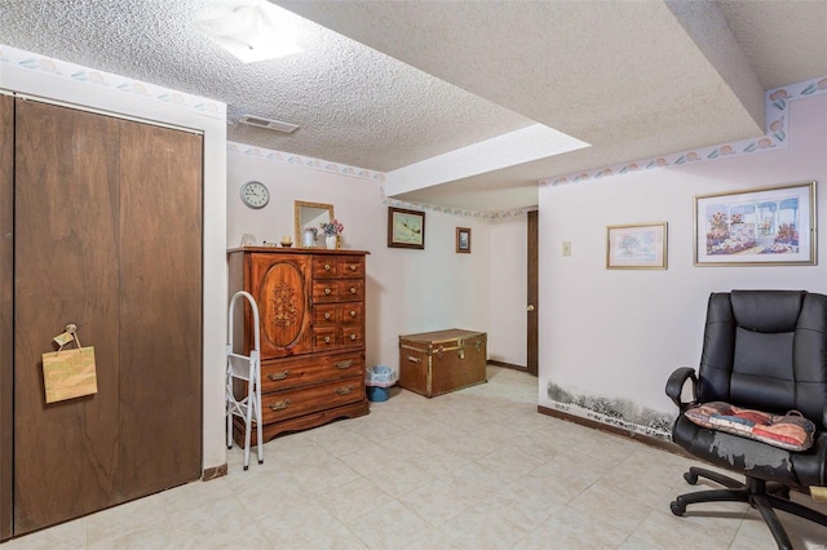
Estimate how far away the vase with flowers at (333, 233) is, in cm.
367.8
